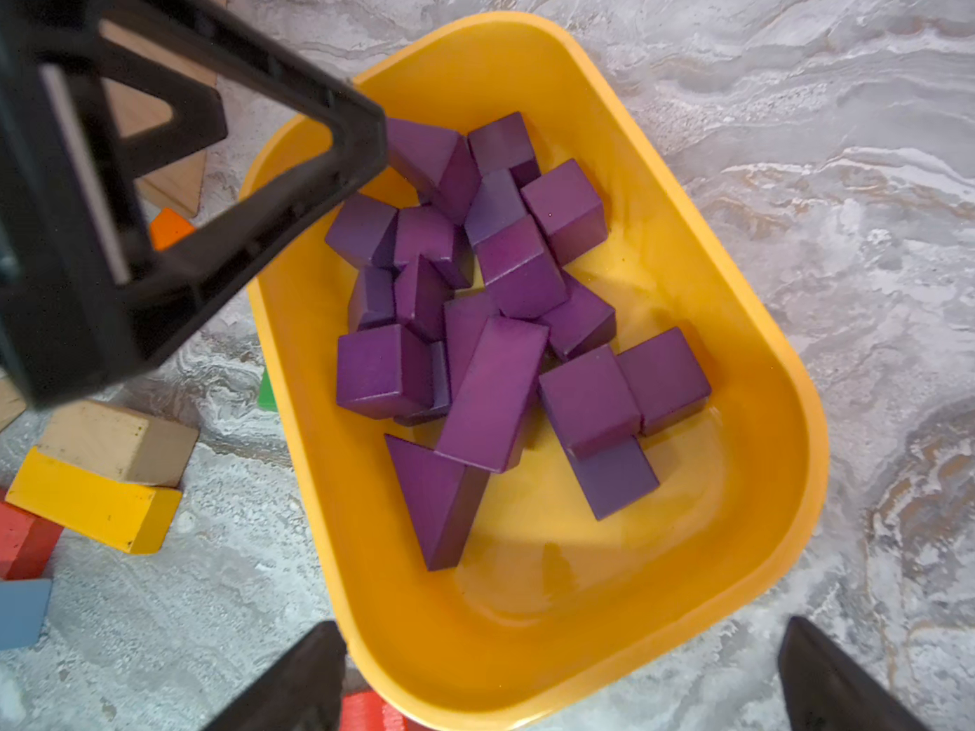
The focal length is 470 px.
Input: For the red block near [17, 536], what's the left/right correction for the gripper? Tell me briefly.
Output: Approximately 274 millimeters to the left.
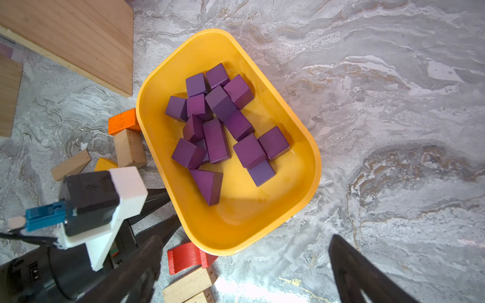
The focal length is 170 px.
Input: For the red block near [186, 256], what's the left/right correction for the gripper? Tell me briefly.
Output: Approximately 78 millimeters to the left.
